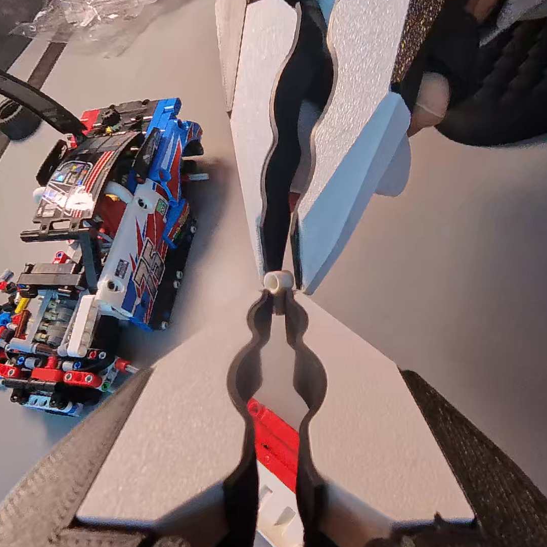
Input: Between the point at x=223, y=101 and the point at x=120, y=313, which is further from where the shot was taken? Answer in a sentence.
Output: The point at x=223, y=101 is deeper.
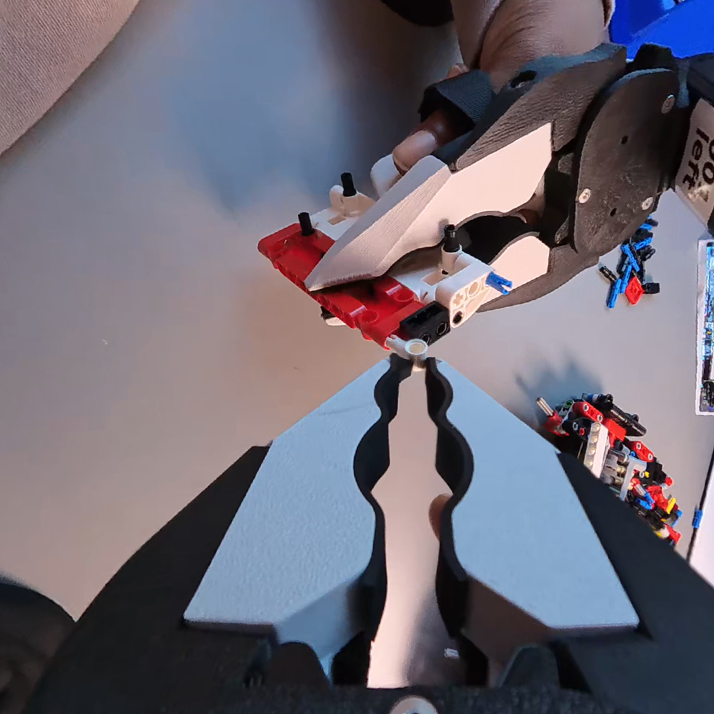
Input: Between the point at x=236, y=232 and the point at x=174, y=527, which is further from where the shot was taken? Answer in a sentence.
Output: The point at x=236, y=232 is deeper.
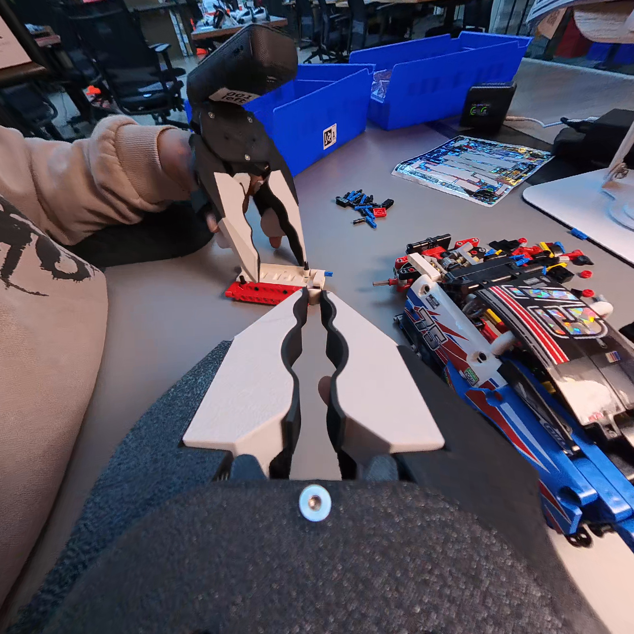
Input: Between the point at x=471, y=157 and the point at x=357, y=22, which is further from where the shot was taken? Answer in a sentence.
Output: The point at x=357, y=22 is deeper.
